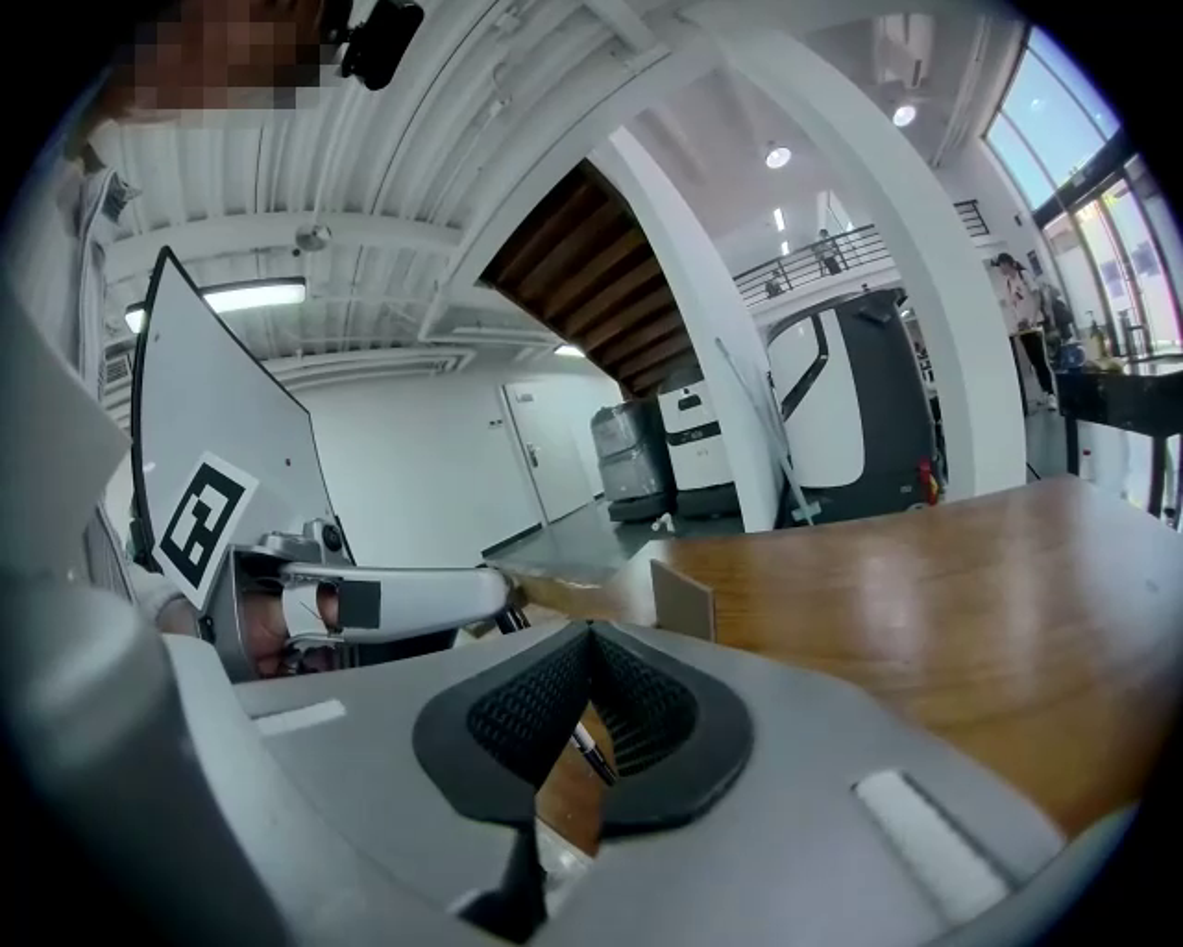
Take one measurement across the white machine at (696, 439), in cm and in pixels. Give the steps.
Real span ~ 101.3 cm
Edges: (684, 370), (710, 515)
Apparent span = sqrt((710 - 684)**2 + (515 - 370)**2) = 147 px
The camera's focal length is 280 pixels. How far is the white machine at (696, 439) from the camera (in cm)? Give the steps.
Depth = focal length * real span / apparent span = 280 * 101.3 / 147 = 193.0 cm
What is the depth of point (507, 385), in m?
3.519
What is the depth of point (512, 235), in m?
1.693
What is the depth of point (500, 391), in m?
3.433
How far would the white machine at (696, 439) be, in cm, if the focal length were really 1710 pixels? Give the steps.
Depth = focal length * real span / apparent span = 1710 * 101.3 / 147 = 1178.4 cm
